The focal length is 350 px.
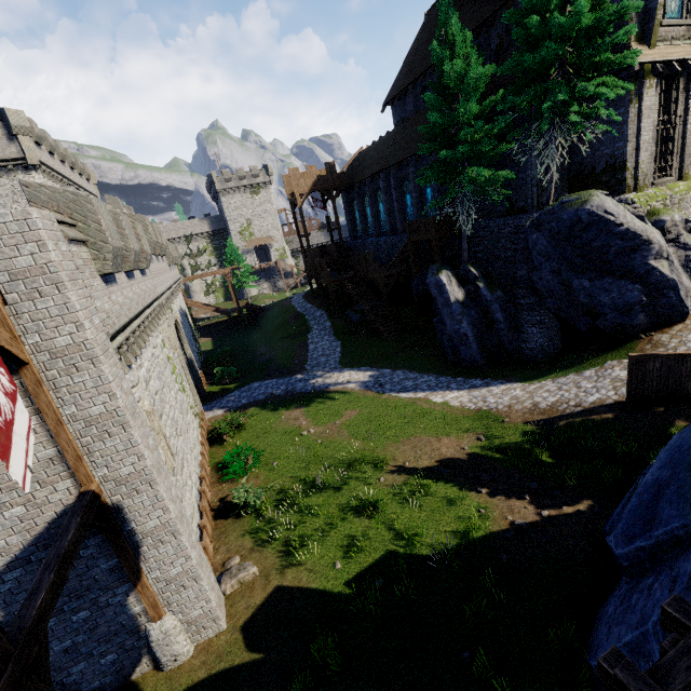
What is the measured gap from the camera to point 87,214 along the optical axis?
806cm

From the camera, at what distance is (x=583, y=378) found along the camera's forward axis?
1570 cm

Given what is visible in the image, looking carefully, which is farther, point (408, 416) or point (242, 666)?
point (408, 416)

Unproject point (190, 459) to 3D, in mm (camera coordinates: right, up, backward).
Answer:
(-6425, -4724, -14328)

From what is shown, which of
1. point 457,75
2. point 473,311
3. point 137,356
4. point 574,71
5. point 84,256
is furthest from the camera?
point 473,311

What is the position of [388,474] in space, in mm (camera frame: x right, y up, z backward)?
(1695, -5129, -13734)

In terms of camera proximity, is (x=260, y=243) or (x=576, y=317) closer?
(x=576, y=317)

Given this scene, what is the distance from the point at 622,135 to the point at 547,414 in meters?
14.7

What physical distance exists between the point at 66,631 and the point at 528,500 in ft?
42.1

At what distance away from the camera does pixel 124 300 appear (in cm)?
1005

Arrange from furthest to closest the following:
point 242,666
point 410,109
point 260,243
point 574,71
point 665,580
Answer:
point 260,243 → point 410,109 → point 574,71 → point 242,666 → point 665,580

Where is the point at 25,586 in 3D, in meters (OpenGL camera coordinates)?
(-6.70, -5.05, -7.23)

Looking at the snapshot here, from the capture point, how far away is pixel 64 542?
5699 millimetres

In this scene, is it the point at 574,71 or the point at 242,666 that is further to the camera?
the point at 574,71

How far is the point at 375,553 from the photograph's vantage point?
1053cm

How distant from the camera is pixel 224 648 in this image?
8867 millimetres

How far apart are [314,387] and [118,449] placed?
54.0ft

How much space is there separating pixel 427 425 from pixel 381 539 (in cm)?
668

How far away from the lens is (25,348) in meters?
6.34

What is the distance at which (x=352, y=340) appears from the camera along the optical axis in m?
29.7

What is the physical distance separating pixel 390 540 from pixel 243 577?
15.1ft

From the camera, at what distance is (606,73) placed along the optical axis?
1677cm

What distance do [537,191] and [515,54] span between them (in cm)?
668
